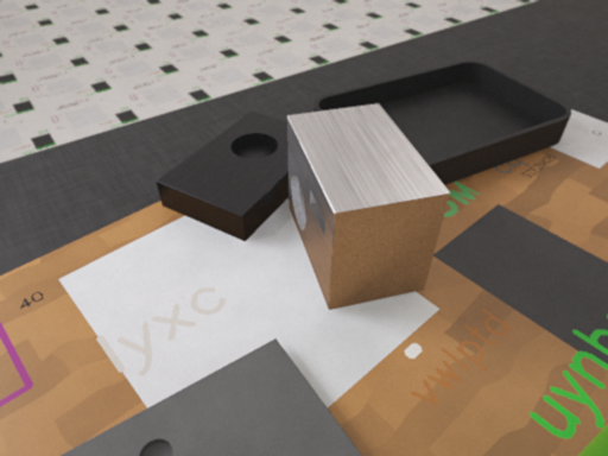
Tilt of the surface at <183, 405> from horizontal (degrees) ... 0 deg
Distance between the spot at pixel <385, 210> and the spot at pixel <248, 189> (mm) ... 117 millimeters
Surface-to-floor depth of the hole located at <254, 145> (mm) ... 9 millimeters
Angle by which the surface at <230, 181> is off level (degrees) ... 0 deg
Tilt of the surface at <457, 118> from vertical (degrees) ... 90 deg
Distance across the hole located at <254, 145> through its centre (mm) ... 35 millimeters
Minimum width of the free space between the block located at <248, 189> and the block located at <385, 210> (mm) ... 7 millimeters
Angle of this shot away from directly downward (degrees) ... 48 deg
